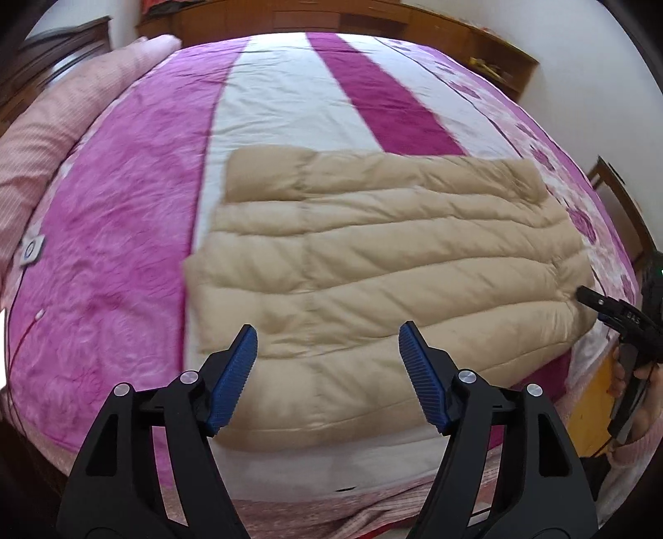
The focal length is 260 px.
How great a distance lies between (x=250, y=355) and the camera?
104 mm

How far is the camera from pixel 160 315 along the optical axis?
21.0 cm

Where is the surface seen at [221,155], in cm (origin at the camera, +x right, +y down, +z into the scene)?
(-16.9, -17.0, 33.7)

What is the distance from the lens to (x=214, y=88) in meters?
0.47

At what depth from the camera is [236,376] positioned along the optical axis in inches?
3.36

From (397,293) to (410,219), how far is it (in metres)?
0.07

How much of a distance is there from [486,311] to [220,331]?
0.649 ft

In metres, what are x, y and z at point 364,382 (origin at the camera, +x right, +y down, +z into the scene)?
(0.020, 0.071, 0.140)

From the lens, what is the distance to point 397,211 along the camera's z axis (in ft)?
0.68

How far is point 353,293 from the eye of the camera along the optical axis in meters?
0.17

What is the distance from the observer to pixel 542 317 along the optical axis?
165 mm

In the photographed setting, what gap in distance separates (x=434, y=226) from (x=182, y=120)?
0.51 metres

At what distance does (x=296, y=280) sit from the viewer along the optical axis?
6.86 inches

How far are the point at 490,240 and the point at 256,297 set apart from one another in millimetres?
201

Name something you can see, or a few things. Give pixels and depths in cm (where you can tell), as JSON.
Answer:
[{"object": "bed", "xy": [137, 232], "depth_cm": 25.8}, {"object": "pink striped pillow", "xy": [50, 125]}, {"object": "beige quilted puffer jacket", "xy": [373, 265], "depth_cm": 18.2}]

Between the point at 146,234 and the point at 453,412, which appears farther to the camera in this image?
the point at 146,234

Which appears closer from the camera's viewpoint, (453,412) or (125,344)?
(453,412)

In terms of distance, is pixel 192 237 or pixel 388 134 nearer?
pixel 192 237
